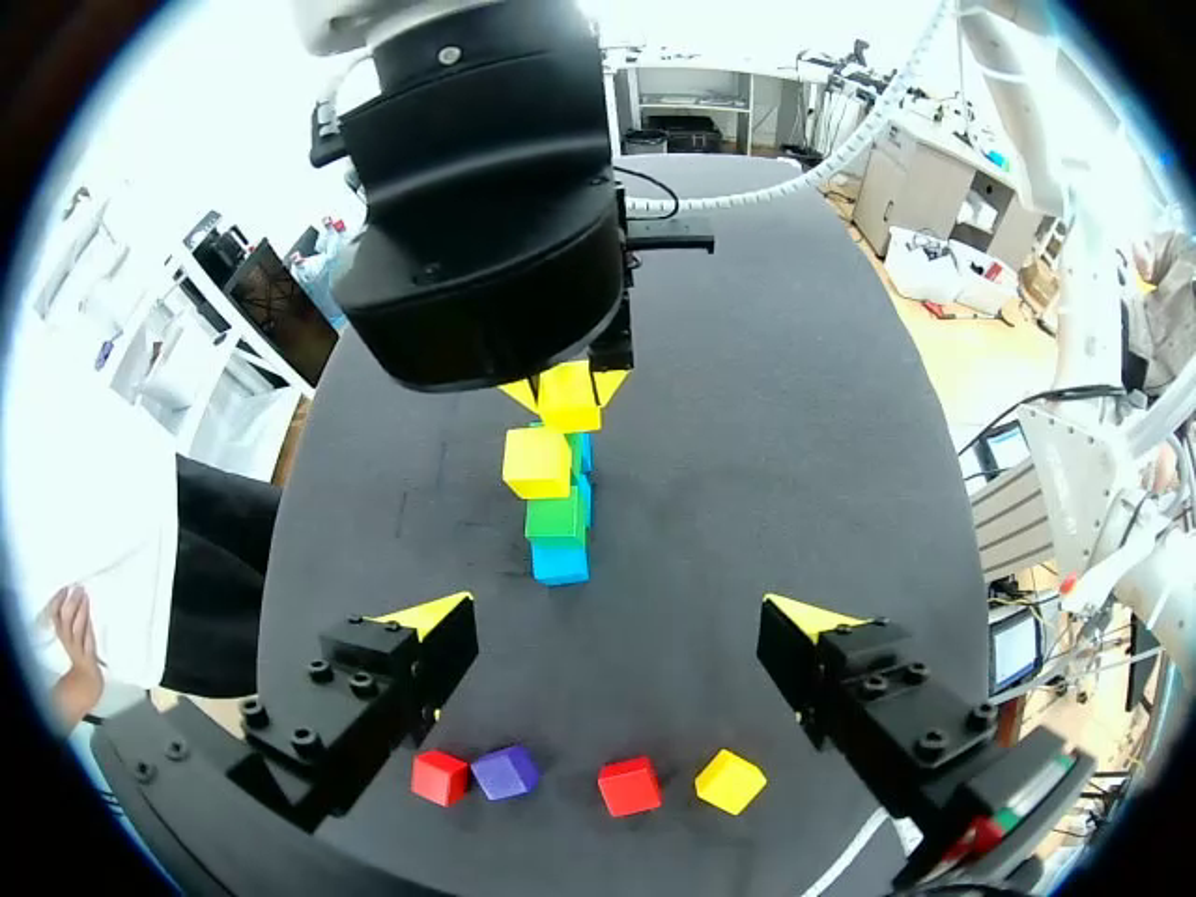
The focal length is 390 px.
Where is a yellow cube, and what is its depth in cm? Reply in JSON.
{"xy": [537, 458], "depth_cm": 20.3}
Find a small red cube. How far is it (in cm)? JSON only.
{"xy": [628, 785], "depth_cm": 17.1}
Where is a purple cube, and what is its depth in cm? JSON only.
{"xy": [505, 774], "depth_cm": 17.6}
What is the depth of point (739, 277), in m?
0.375
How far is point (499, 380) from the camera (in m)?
0.077
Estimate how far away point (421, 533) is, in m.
0.282
